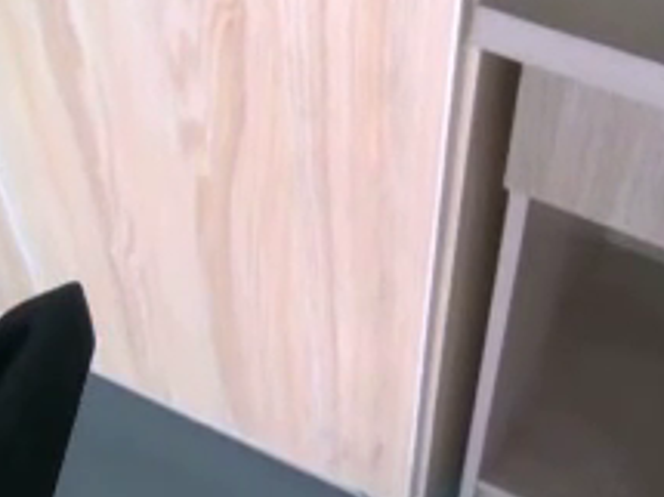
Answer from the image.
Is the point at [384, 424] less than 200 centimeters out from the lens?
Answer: Yes
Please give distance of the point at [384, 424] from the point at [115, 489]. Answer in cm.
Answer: 42.2 centimeters or so.
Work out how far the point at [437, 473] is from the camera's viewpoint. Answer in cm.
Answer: Roughly 106.3 centimeters.
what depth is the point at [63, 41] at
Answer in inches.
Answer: I'd estimate 31.7 inches.
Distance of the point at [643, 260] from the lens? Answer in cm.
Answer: It's 127.4 centimeters away.
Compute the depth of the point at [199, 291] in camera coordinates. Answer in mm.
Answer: Approximately 966 millimeters.
